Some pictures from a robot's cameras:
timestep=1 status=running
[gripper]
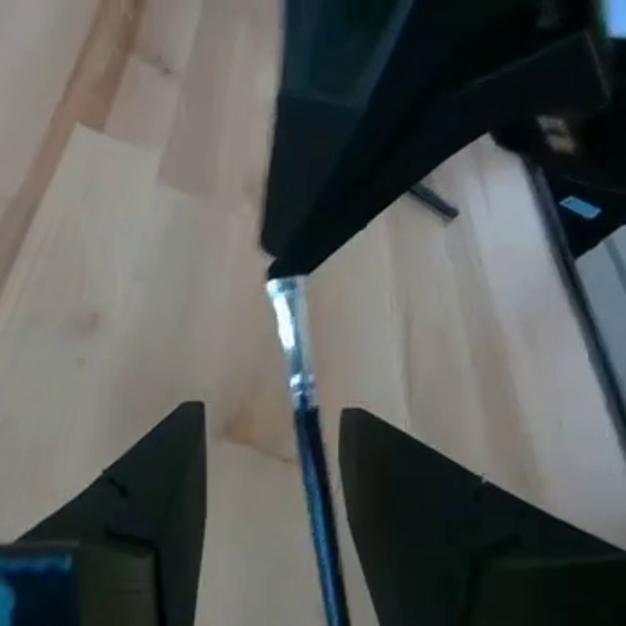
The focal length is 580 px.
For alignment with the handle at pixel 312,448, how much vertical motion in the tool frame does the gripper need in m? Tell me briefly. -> Around 0.013 meters down, I think.
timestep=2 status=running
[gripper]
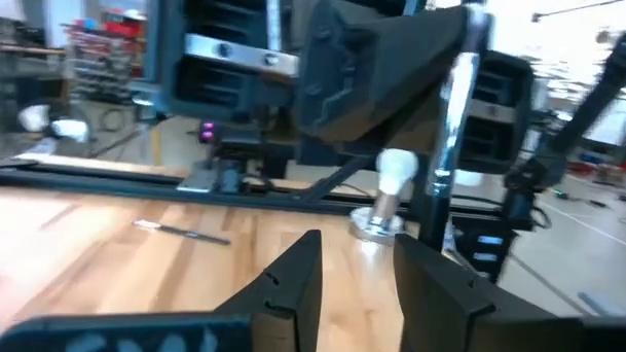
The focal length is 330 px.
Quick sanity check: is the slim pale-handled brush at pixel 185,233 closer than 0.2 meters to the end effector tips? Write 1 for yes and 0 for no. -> 0
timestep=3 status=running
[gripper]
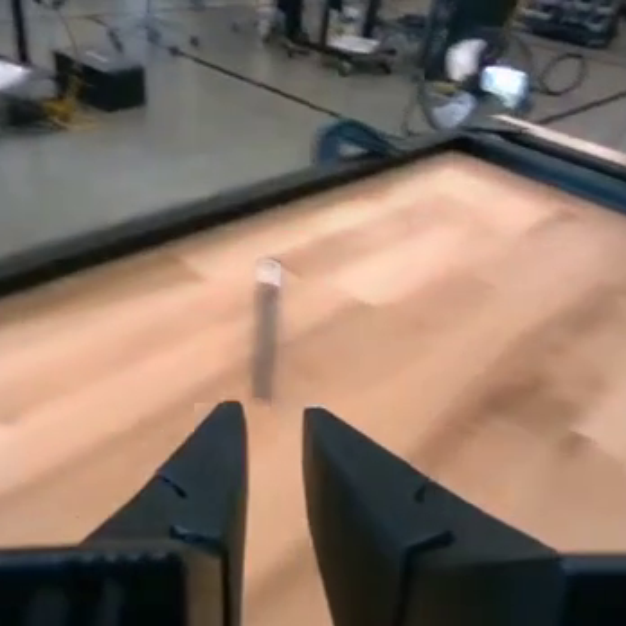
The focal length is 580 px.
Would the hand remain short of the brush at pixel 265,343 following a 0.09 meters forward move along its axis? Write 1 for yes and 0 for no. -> 1
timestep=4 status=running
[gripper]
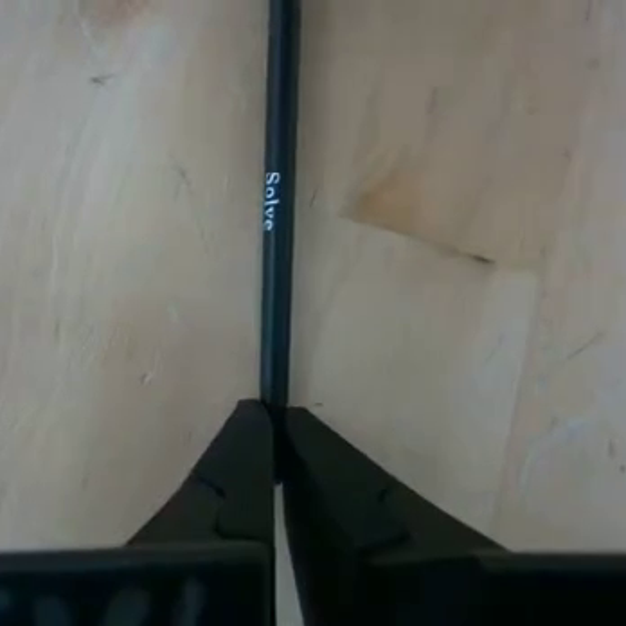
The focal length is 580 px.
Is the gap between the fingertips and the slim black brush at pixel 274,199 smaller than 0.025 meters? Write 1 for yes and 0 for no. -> 0
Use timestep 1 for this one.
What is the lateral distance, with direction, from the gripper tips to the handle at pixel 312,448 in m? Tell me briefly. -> Maybe 0.008 meters to the right.
